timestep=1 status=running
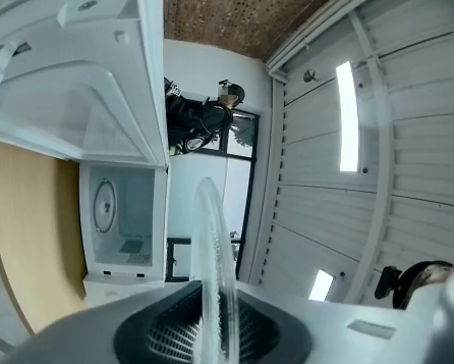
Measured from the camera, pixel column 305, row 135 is 2.55 meters away.
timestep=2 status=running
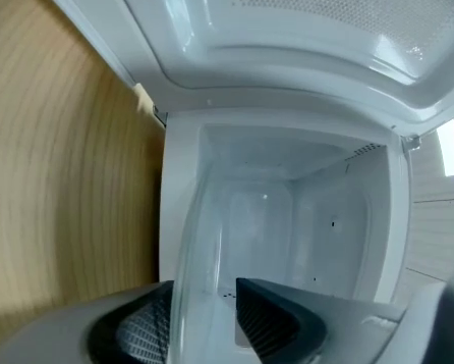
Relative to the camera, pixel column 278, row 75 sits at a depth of 0.08 meters.
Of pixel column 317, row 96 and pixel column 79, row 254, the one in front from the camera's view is pixel column 79, row 254.
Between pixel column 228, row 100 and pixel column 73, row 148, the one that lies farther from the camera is pixel column 228, row 100.
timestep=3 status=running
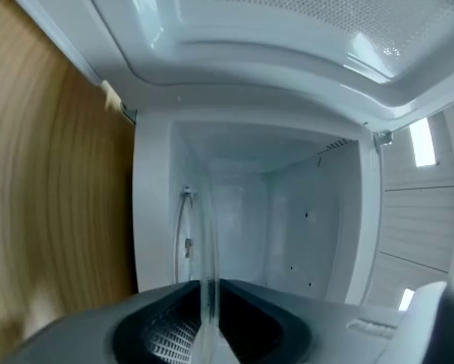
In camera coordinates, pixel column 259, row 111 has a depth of 0.11 meters.
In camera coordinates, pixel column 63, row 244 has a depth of 0.06 meters.
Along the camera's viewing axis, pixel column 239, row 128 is 0.13 meters out.
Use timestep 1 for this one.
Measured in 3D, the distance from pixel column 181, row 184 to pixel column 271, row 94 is 2.73 meters.
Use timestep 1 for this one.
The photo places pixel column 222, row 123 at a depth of 1.47 meters.
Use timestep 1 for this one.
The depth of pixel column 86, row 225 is 0.29 meters.
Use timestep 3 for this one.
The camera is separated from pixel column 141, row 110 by 0.10 meters.
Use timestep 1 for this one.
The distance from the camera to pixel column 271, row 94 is 3.23 meters.
